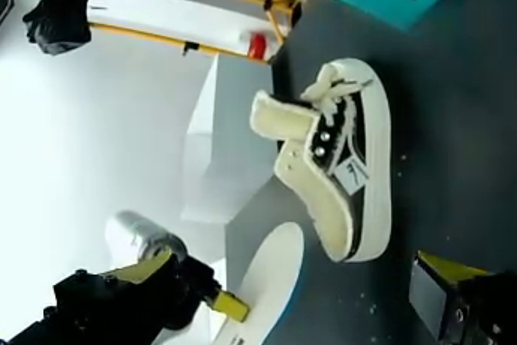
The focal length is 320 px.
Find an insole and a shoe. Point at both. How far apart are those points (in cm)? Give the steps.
Insole: pixel (257, 312), depth ≈ 31.7 cm
Shoe: pixel (342, 159), depth ≈ 33.9 cm
Gap across the image ≈ 19.4 cm
Depth gap = 33.9 − 31.7 = 2.2 cm
Distance = √(gap across the image² + depth gap²) = √(19.4² + 2.2²) = 19.5 cm
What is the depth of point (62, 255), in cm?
125.4
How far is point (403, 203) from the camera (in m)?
0.325
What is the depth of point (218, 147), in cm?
58.8
